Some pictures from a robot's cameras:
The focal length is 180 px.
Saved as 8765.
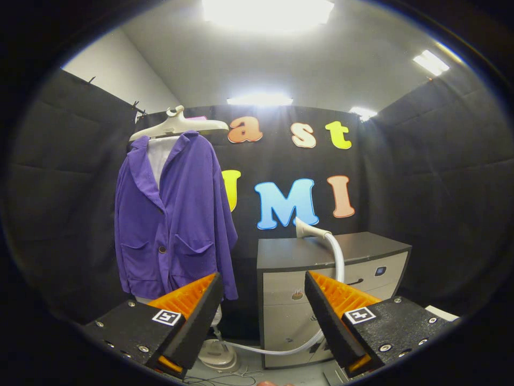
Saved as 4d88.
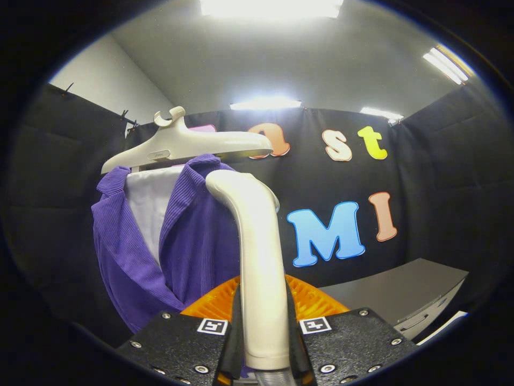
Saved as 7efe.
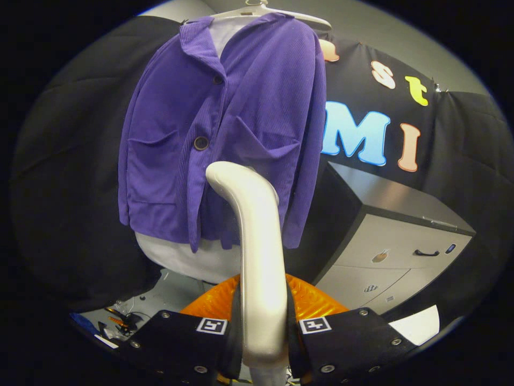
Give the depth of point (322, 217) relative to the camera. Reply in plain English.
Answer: Its depth is about 0.385 m.
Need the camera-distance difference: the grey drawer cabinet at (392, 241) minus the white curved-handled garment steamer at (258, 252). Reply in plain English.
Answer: 0.127 m behind.
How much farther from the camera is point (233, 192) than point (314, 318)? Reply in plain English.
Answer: Point (233, 192) is 0.082 m farther back.
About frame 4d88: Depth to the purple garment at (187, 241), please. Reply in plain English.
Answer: It's roughly 0.220 m from the lens.
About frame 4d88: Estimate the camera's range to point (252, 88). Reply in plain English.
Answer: Looks like 2.350 m.
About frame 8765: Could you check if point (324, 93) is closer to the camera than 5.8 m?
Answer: yes
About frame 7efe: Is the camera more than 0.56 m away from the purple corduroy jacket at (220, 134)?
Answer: no
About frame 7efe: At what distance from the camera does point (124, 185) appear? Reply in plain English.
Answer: 0.289 m from the camera.
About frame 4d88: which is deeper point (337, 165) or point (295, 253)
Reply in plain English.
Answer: Point (337, 165) is farther.
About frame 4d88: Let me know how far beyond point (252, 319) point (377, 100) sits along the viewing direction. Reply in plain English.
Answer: 2.201 m behind.
